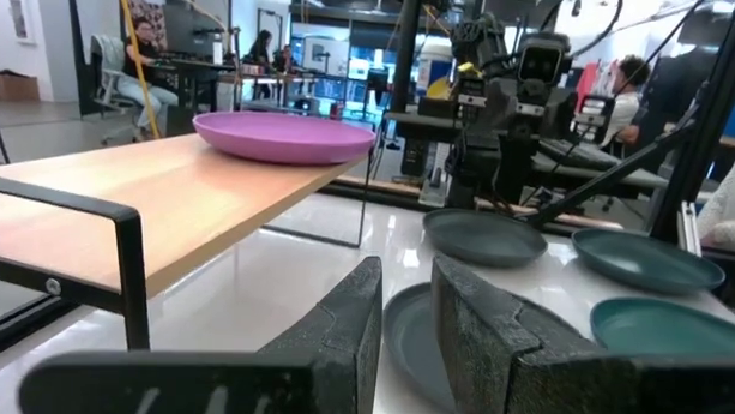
**Question:** Need depth of pixel (257, 76) from the camera.
**Answer:** approx. 176.3 in

**Question:** I want to know how far the table at (188, 178) is from pixel (158, 100).
**Answer:** approx. 165.0 in

**Question:** How much distance separates the camera from the table at (188, 178)?
**Answer:** approx. 12.1 in

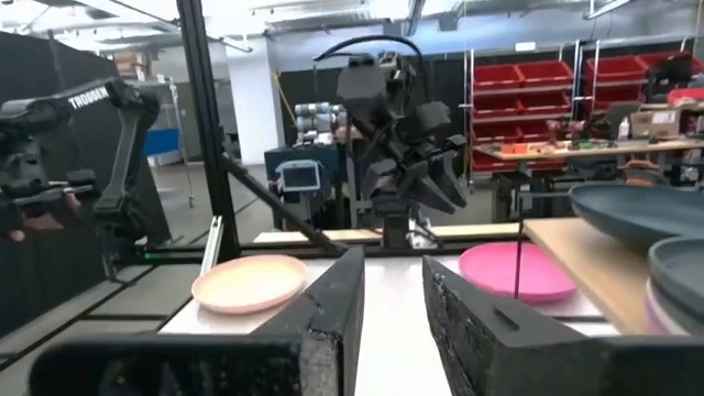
**Question:** Need depth of the salmon pink plate at (249, 282) from the camera.
**Answer:** approx. 24.7 in

**Question:** I want to know how far the salmon pink plate at (249, 282) is from pixel (473, 180).
**Answer:** approx. 129.5 in

**Question:** How much distance separates the camera from pixel (404, 20)?
**Answer:** approx. 166.7 in

